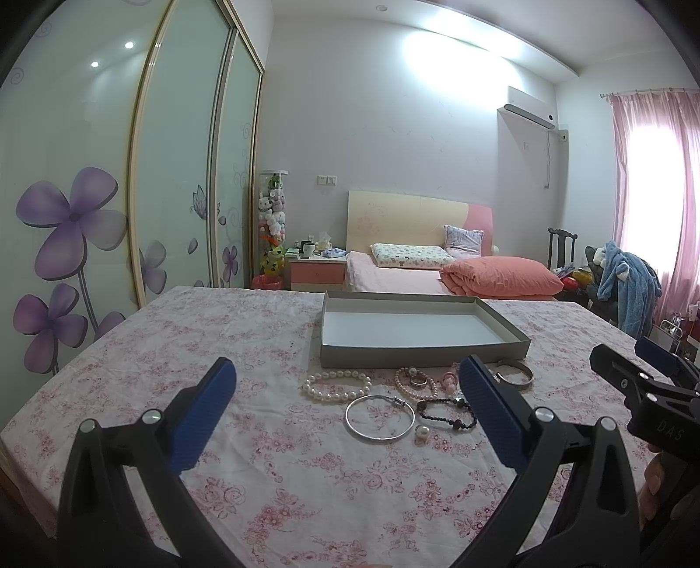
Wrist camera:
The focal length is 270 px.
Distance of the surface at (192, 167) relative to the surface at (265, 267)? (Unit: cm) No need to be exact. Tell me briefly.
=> As the crow flies, the surface at (265, 267) to the surface at (192, 167) is 121 cm.
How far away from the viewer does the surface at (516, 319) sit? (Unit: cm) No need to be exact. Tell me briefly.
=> Measured from the camera, the surface at (516, 319) is 51 cm away.
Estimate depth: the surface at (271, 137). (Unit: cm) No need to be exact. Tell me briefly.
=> Measured from the camera, the surface at (271, 137) is 214 cm away.
